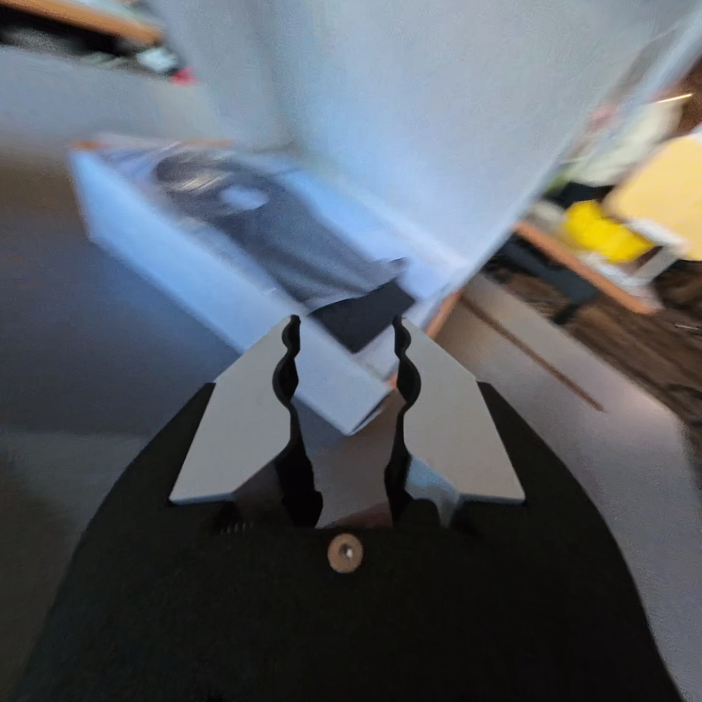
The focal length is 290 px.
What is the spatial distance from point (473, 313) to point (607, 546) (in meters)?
0.485

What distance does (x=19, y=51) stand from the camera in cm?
47.4

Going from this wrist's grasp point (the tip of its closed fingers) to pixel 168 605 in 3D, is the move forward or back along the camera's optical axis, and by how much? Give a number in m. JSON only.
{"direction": "back", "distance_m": 0.108}

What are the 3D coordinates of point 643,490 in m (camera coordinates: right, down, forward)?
(0.375, 0.179, 0.377)

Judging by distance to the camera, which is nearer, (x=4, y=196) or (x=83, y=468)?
(x=83, y=468)

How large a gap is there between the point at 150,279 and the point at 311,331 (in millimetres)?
193

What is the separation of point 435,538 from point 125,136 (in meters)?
0.629

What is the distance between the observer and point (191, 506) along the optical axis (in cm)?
6.0

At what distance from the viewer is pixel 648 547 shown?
32.1cm

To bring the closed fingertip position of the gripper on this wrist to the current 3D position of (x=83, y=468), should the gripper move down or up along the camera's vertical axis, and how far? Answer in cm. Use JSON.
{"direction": "down", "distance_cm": 8.9}

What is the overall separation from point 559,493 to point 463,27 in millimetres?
343

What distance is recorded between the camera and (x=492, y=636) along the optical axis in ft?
0.135

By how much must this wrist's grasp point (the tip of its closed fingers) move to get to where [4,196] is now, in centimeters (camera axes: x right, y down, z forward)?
(-33.9, -13.6, 13.6)

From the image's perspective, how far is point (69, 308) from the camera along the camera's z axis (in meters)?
0.244

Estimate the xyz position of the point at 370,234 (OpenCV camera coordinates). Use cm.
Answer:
(2.4, -14.3, 36.3)

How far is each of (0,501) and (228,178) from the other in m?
0.315

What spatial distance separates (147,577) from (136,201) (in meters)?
0.281

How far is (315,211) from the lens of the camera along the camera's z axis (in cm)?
34.7

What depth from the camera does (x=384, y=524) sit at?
0.232 m

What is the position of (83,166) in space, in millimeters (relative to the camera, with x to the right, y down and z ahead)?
(-225, -155, 247)

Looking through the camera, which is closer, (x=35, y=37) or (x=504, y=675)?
(x=504, y=675)

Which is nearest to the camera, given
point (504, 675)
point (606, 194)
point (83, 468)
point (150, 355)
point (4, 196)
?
point (504, 675)

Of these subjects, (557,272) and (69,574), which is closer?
(69,574)

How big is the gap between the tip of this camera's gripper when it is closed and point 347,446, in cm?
14.8

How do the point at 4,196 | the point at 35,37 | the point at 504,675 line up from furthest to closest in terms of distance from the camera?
the point at 35,37
the point at 4,196
the point at 504,675

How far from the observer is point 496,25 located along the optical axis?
0.746 feet

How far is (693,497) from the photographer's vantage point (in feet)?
1.345
